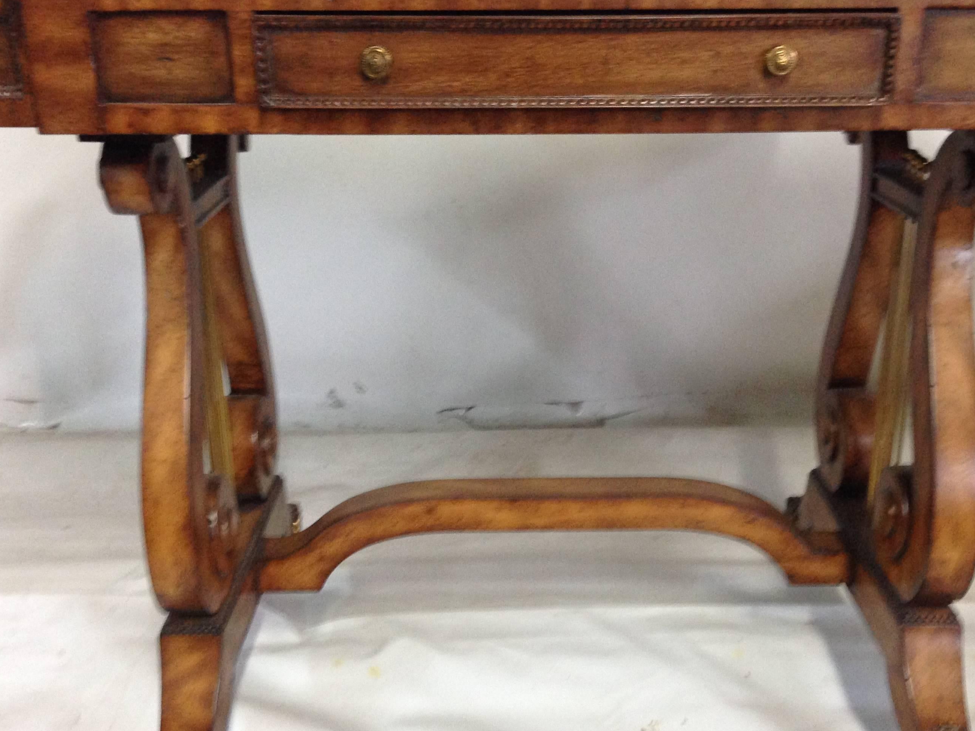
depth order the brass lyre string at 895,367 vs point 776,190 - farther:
Point 776,190
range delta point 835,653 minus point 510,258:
-0.56 m
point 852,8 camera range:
1.59 m
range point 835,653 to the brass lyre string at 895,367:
0.33 m
